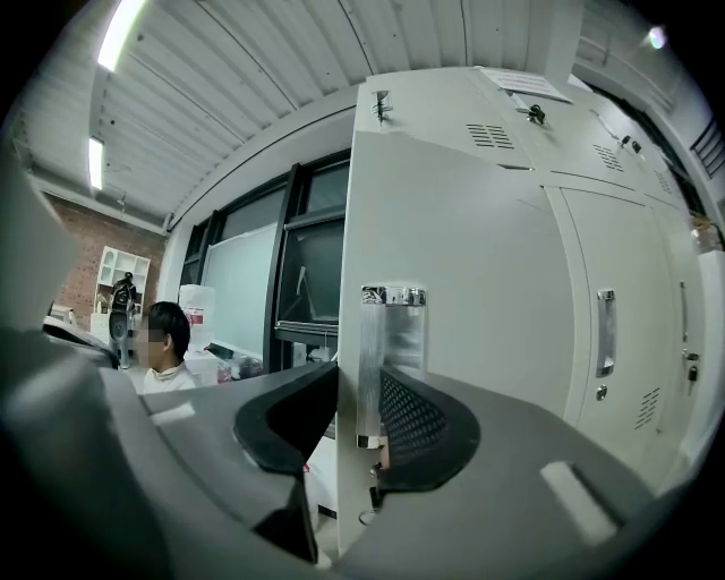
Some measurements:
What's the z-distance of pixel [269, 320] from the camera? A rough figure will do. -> roughly 113 cm
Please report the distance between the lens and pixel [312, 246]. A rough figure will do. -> roughly 128 cm
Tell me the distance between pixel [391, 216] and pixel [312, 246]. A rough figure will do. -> roughly 126 cm
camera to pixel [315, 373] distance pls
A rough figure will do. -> roughly 9 cm
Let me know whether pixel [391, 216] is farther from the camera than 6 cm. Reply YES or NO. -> YES
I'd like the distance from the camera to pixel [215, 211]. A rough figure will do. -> roughly 196 cm
